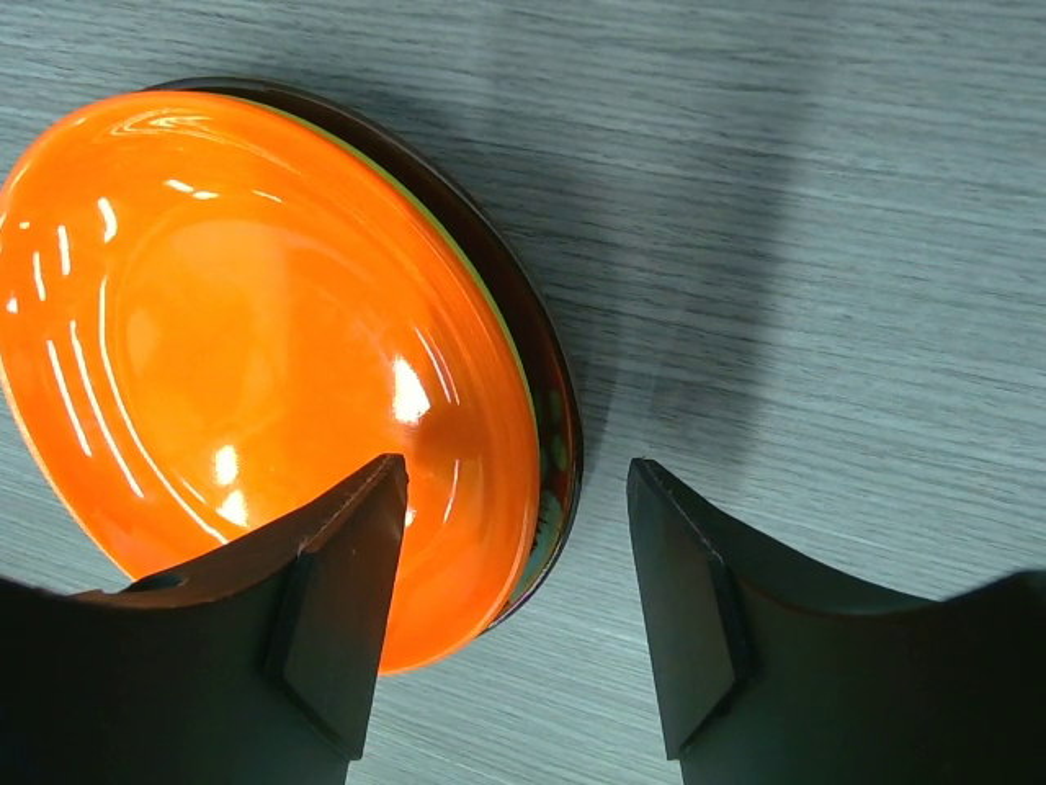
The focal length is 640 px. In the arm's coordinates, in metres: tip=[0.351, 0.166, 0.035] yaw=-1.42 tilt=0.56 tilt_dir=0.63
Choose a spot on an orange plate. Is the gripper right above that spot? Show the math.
Orange plate: pixel (237, 319)
Where the gripper would land: (513, 468)
Offset right in the image: about -0.070 m
Offset up in the image: about 0.031 m
Image right, in the arm's axes = (cos(yaw), sin(yaw)) = (cos(-1.42), sin(-1.42)) = (0.150, -0.989)
Image up, in the arm's axes = (-sin(yaw), cos(yaw)) = (0.989, 0.150)
Move = offset right * image right + offset up * image up = -0.070 * (0.150, -0.989) + 0.031 * (0.989, 0.150) = (0.020, 0.074) m
Target = tip + move = (0.351, 0.166) + (0.020, 0.074) = (0.371, 0.240) m
Distance to move = sqrt(0.020^2 + 0.074^2) = 0.077 m
Lined up (within 0.02 m)? 0.077 >= 0.02, so no
